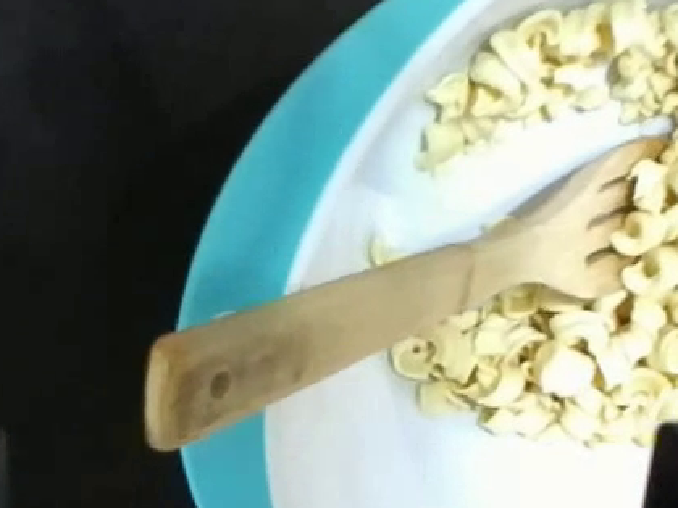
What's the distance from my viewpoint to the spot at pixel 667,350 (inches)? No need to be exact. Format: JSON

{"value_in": 18}

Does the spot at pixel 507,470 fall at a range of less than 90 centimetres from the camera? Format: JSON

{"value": true}

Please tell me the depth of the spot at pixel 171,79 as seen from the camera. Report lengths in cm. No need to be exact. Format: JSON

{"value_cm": 42}

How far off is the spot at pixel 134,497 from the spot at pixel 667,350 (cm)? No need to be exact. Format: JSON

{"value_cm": 21}

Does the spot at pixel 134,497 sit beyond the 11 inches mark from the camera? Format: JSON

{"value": true}

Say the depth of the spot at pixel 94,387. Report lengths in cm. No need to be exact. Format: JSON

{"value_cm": 45}

